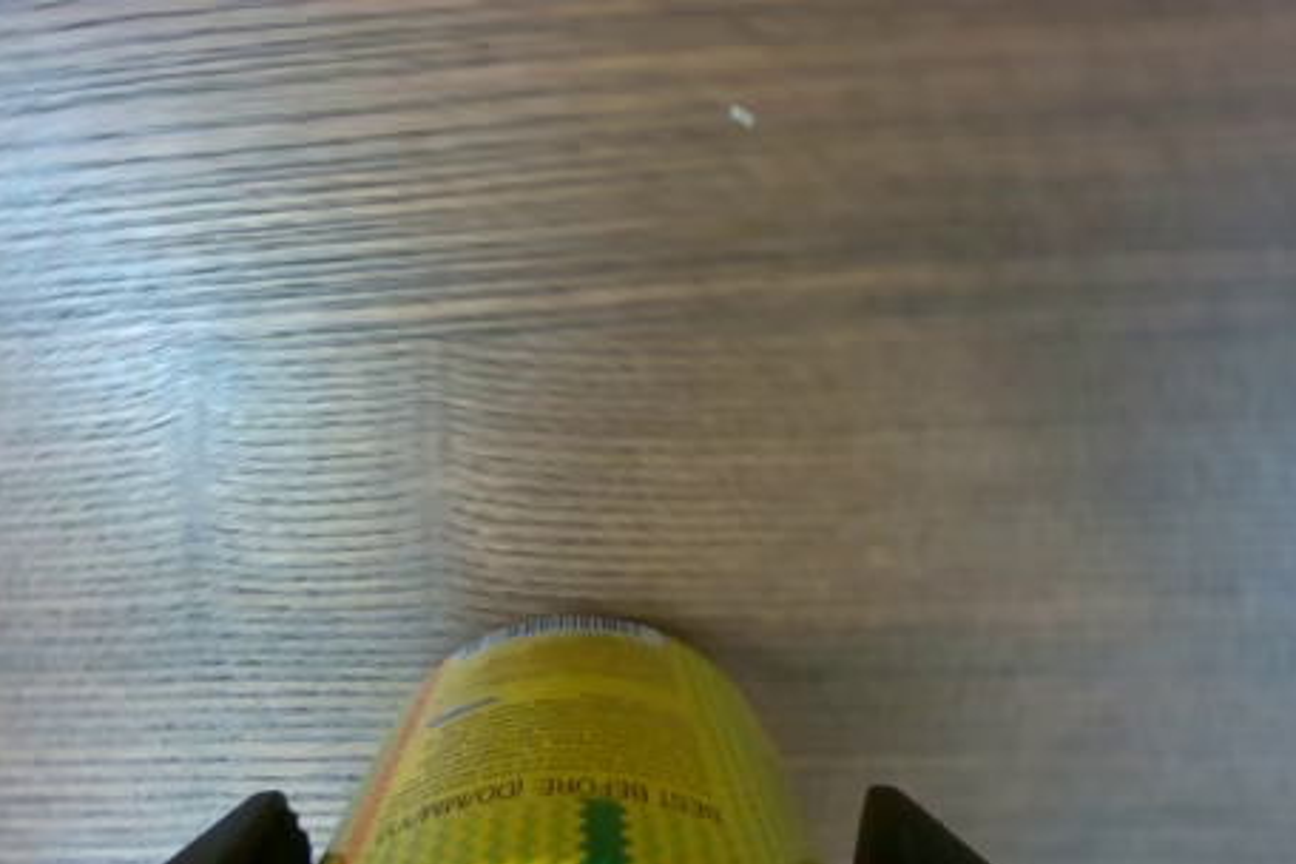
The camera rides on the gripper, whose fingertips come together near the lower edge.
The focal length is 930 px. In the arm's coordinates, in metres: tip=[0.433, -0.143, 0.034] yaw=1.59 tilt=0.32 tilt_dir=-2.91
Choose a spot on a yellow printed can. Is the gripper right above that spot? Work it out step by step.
Yellow printed can: pixel (581, 783)
Spot straight below the gripper: (595, 697)
Offset right in the picture ≈ 0.002 m
Offset up in the picture ≈ 0.012 m (measured in the arm's xy plane; from this camera angle, the point appears below the landing spot)
Picture right, in the arm's axes = (cos(yaw), sin(yaw)) = (cos(1.59), sin(1.59)) = (-0.019, 1.000)
Picture up, in the arm's axes = (-sin(yaw), cos(yaw)) = (-1.000, -0.019)
Move = offset right * picture right + offset up * picture up = 0.002 * (-0.019, 1.000) + 0.012 * (-1.000, -0.019) = (-0.012, 0.002) m
New position = tip + move = (0.433, -0.143) + (-0.012, 0.002) = (0.421, -0.141) m
Distance to move = sqrt((-0.012)^2 + 0.002^2) = 0.012 m
Lined up (within 0.02 m)? 0.012 < 0.02, so yes
